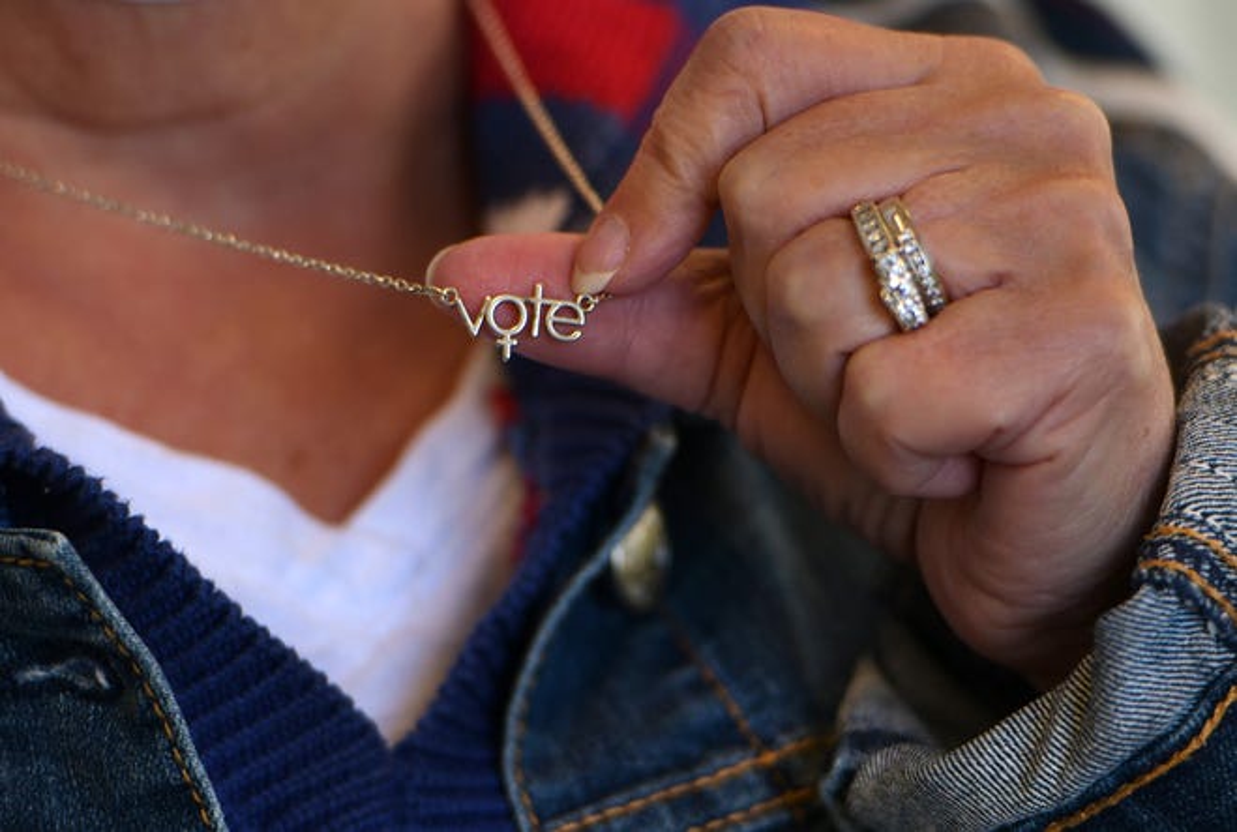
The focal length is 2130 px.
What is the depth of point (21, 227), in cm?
40.0
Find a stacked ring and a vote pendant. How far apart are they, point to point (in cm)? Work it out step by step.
Stacked ring: at (900, 263), depth: about 31.6 cm
Vote pendant: at (525, 317), depth: about 33.2 cm
Offset across the image: about 5.7 cm
Depth offset = 33.2 - 31.6 = 1.6 cm
Straight-line distance = sqrt(offset across the image^2 + depth offset^2) = sqrt(5.7^2 + 1.6^2) = 5.9 cm
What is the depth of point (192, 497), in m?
0.378
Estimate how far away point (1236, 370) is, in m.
0.348
